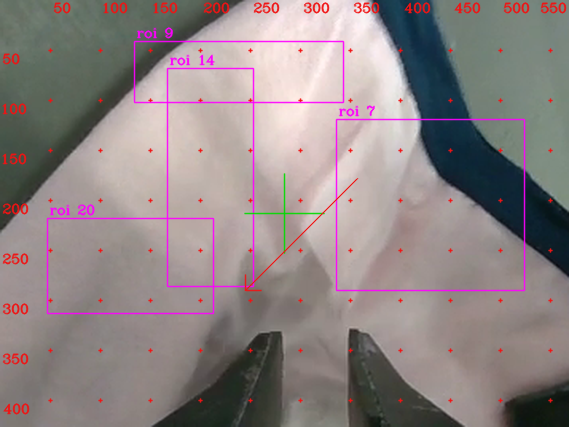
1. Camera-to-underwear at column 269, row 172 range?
Somewhere near 138 mm.
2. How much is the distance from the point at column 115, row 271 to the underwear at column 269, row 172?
~41 mm
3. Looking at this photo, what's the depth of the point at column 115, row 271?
That's 117 mm.
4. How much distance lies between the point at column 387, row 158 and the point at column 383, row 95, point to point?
I'd say 16 mm.
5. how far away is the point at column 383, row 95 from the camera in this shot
Approximately 157 mm.
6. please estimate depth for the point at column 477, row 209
Looks like 172 mm.
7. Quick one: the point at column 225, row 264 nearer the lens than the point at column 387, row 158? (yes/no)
Yes.
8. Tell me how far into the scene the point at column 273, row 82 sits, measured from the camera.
136 mm, roughly.
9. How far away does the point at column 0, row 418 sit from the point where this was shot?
I'd estimate 104 mm.
